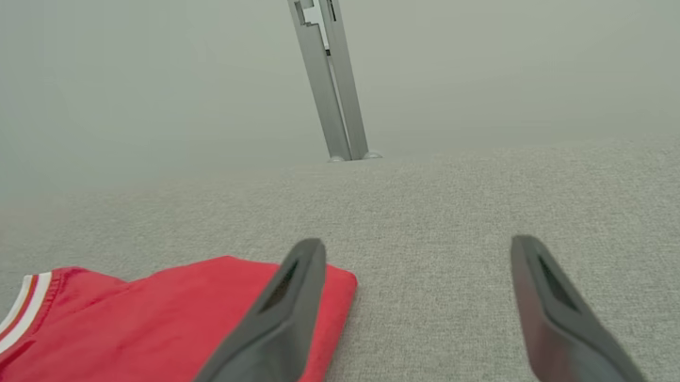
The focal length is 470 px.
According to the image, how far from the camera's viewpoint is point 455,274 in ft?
0.930

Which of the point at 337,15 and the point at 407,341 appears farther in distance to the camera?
the point at 337,15

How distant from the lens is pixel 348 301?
0.270m

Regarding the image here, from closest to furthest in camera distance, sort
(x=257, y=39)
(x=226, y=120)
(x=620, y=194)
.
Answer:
(x=620, y=194) < (x=257, y=39) < (x=226, y=120)

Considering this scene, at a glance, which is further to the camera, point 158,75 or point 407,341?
point 158,75

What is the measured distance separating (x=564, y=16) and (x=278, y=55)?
45.8 centimetres

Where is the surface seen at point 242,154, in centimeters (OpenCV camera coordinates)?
(-17.9, -6.7, 90.4)

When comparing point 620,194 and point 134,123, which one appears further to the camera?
point 134,123

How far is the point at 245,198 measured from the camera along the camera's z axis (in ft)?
1.490

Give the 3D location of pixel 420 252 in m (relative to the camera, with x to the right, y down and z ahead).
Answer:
(0.056, 0.042, 0.311)

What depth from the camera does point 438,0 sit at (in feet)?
2.303

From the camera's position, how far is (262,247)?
1.183 feet

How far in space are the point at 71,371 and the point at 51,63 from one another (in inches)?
31.87

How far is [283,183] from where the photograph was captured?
18.48 inches

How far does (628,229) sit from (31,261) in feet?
1.597

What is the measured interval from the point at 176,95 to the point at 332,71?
290mm

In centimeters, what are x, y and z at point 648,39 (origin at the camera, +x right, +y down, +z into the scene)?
(46.7, -23.1, 65.5)

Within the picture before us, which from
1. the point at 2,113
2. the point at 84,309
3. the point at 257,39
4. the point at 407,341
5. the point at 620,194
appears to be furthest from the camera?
the point at 2,113

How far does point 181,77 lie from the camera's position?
856mm

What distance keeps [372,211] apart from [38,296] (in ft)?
0.772

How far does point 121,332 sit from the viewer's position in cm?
26.7

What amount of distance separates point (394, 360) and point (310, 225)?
162mm

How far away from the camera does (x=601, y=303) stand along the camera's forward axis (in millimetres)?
235
